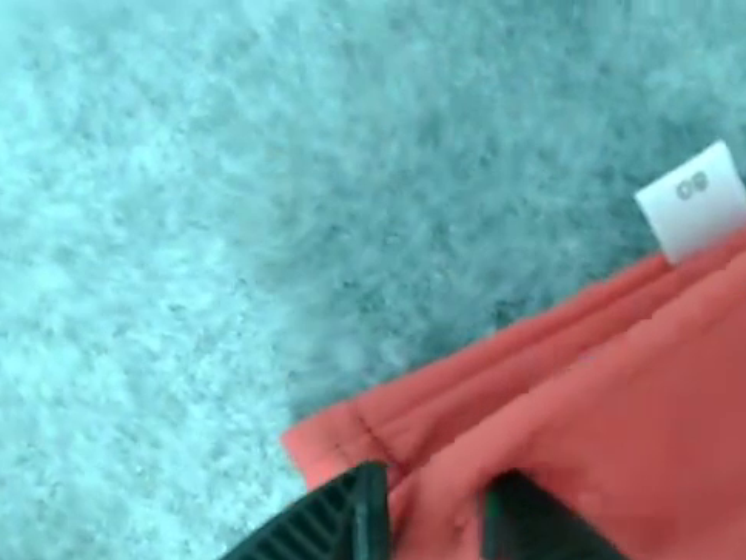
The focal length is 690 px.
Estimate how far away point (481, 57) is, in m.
0.118
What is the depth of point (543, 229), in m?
0.122
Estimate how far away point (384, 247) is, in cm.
12.7
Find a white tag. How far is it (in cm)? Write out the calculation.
Pixel: (698, 202)
Opposite edges: (678, 168), (717, 240)
Size in the image = √((717 - 678)² + (240 - 168)²) = 82 px
Real size ≈ 1.4 cm
Depth = focal length · real size / size in the image = 690 · 1.4 / 82 = 11.8 cm
